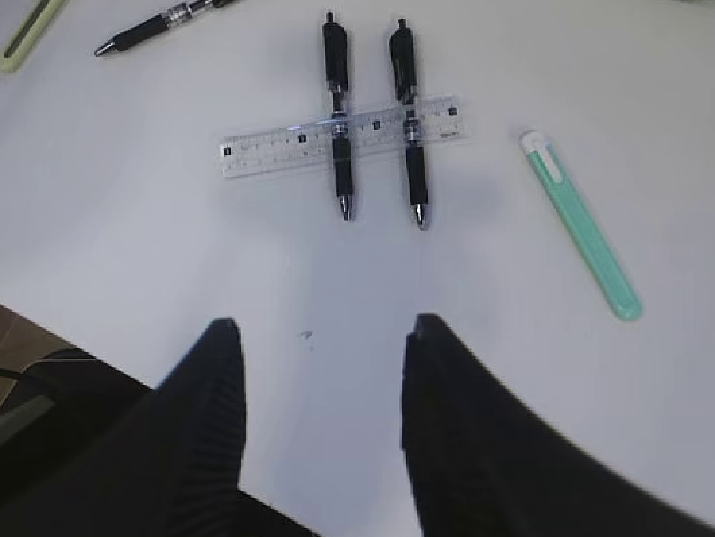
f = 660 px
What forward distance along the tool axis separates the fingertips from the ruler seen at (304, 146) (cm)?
31.4
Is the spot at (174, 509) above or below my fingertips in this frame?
Below
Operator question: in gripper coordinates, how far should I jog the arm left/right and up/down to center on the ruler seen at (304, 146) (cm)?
0.4 to the left, 7.8 down
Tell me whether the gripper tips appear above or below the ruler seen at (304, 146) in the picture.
Below
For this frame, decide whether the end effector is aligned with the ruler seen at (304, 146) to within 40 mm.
Nope
